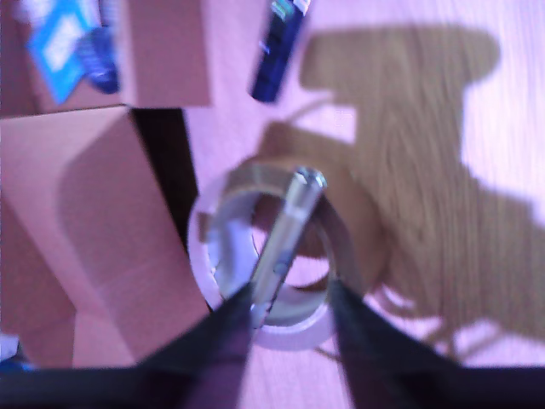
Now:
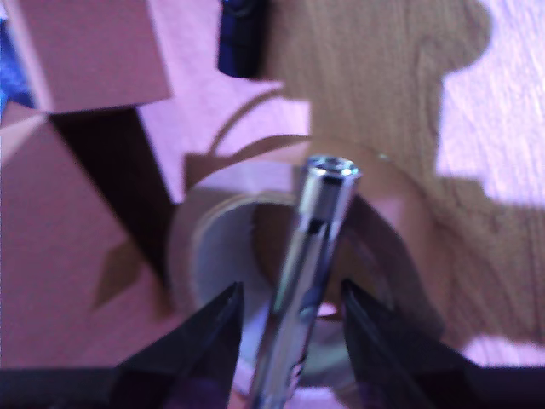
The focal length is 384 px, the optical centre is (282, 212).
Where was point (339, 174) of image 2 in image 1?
[311, 179]
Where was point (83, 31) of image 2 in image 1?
[162, 54]
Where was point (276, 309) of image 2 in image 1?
[261, 262]
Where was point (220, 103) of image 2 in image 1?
[247, 117]
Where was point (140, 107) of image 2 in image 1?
[186, 109]
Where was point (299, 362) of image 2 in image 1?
[270, 301]
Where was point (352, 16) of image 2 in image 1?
[347, 77]
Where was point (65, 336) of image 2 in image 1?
[117, 259]
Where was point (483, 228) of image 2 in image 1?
[413, 237]
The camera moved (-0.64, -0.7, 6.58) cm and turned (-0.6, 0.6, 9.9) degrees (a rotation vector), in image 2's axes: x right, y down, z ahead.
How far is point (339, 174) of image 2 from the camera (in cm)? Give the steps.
In image 1: (311, 179)
Lens distortion: small
With the camera's turn undone = (311, 179) rotated by (0.6, -0.6, -9.9) degrees = (301, 171)
Shift in x = 301 - 339 = -38 px
Pixels from centre = 301 - 282 = 19 px
Depth = (focal length · move right - pixels from centre · move ahead) / shift = (384 · (-0.64) - 19 · 6.58) / (-38) = (-245.76 - 125.02) / (-38) = -370.78 / (-38) = 9.8 cm
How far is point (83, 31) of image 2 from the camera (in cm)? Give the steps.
In image 1: (162, 54)
Lens distortion: small
With the camera's turn undone = (162, 54) rotated by (0.6, -0.6, -9.9) degrees = (131, 72)
Shift in x = 131 - 83 = 48 px
Pixels from centre = 131 - 282 = -151 px
Depth = (focal length · move right - pixels from centre · move ahead) / shift = (384 · (-0.64) - (-151) · 6.58) / 48 = (-245.76 - (-993.58)) / 48 = 747.82 / 48 = 15.6 cm
